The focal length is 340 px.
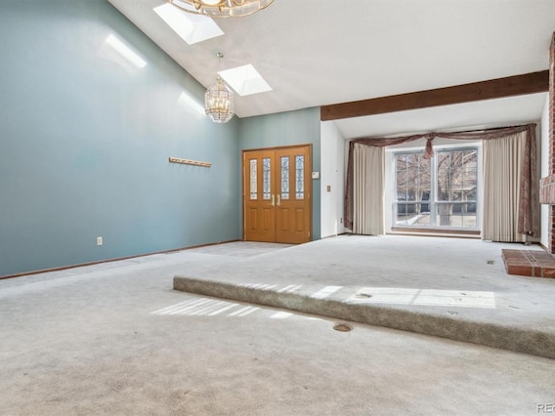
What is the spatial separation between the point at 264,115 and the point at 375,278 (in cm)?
518

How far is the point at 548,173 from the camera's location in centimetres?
440

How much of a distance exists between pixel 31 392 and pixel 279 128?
6372mm

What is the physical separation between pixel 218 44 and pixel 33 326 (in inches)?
189

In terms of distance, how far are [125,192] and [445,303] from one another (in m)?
4.72

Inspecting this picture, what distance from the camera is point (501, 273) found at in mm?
3411

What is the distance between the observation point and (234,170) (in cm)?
768

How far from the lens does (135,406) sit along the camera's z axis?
1514mm

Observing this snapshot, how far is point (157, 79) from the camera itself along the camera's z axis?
19.4ft

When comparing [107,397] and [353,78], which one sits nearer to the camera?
[107,397]

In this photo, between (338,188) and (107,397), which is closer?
(107,397)

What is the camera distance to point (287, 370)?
5.94ft

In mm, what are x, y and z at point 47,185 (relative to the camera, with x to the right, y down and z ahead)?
(-2931, -293, 4436)

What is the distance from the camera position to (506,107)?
19.4 feet

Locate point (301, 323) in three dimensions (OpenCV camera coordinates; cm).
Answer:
(18, 85, 251)

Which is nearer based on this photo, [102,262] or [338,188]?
[102,262]

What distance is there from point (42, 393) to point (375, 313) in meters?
1.99

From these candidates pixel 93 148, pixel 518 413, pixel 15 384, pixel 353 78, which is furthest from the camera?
pixel 353 78

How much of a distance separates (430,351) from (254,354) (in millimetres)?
1047

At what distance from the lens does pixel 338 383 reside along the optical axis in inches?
65.8

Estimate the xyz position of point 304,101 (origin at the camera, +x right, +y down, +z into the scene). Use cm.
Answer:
(55, -215, 684)

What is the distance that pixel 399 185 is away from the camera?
333 inches

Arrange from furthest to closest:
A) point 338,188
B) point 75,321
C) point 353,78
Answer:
point 338,188
point 353,78
point 75,321
